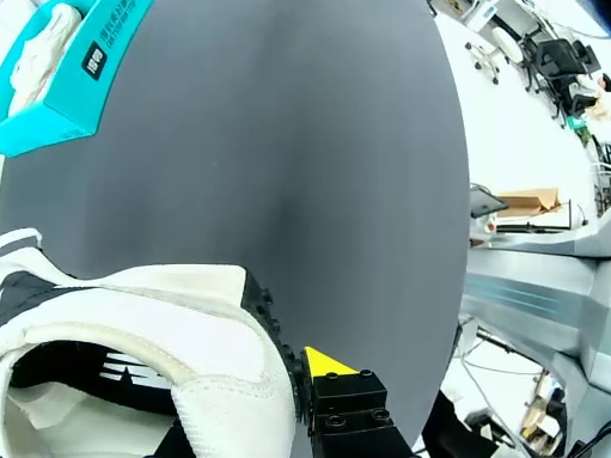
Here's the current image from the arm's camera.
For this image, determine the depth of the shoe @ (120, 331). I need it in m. 0.06
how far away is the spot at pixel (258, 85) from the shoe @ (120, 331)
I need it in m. 0.38
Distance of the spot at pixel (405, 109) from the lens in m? 0.38
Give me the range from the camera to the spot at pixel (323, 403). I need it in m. 0.07
